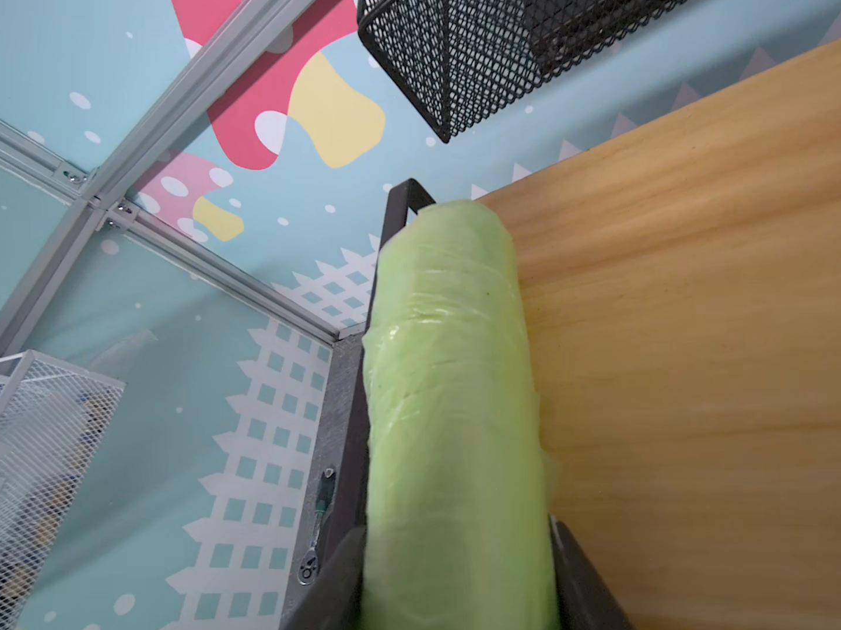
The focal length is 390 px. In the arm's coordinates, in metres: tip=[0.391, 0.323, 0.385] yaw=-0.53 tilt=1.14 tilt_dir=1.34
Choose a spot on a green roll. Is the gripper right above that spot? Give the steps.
Green roll: at (449, 373)
Going straight down, the gripper lands at: (456, 558)
Offset right in the image ≈ 0.014 m
Offset up in the image ≈ 0.032 m
Image right, in the arm's axes = (cos(yaw), sin(yaw)) = (cos(-0.53), sin(-0.53)) = (0.863, -0.506)
Image up, in the arm's axes = (-sin(yaw), cos(yaw)) = (0.506, 0.863)
Move = offset right · image right + offset up · image up = 0.014 · (0.863, -0.506) + 0.032 · (0.506, 0.863) = (0.028, 0.021) m
Goal = tip + move = (0.391, 0.323) + (0.028, 0.021) = (0.419, 0.344) m
Length of the move = √(0.028² + 0.021²) = 0.035 m
Lined up (within 0.02 m)? 0.035 ≥ 0.02, so no
